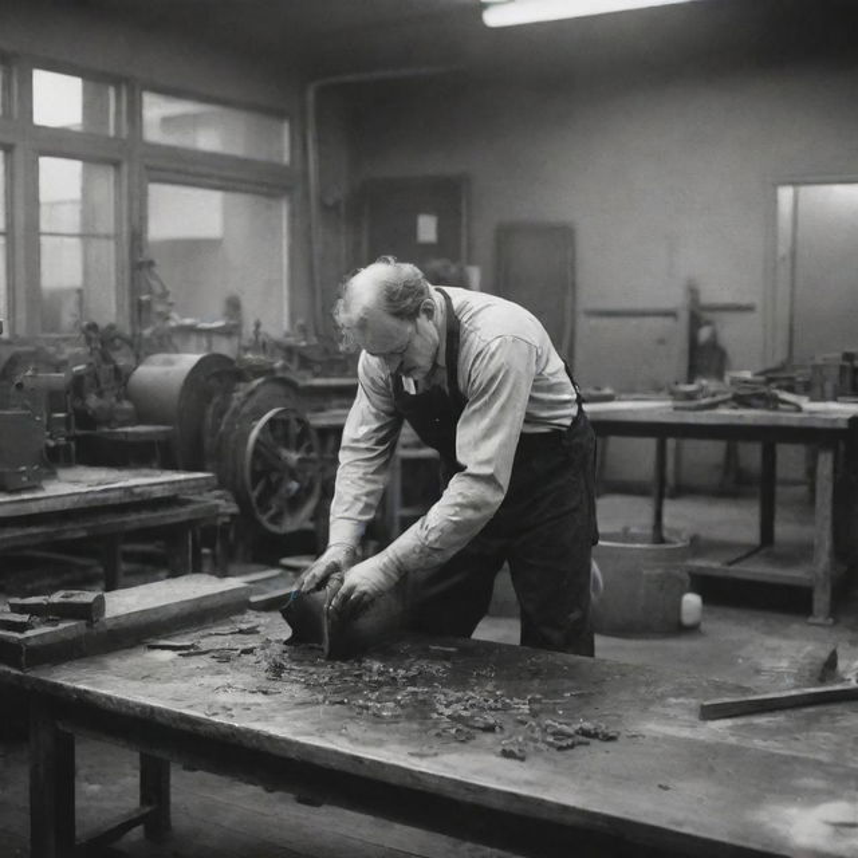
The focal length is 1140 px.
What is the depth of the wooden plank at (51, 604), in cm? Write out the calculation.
Edge pixels: (8, 601), (105, 610)
Physical span ≈ 20.6 cm
Span in the image = √((105 − 8)² + (610 − 601)²) = 97 px
Depth = focal length × physical span / span in the image = 1140 × 20.6 / 97 = 242.1 cm
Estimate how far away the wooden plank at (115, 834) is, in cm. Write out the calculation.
Edge pixels: (76, 857), (154, 814)
Physical span ≈ 21.7 cm
Span in the image = √((154 − 76)² + (857 − 814)²) = 89 px
Depth = focal length × physical span / span in the image = 1140 × 21.7 / 89 = 278.0 cm
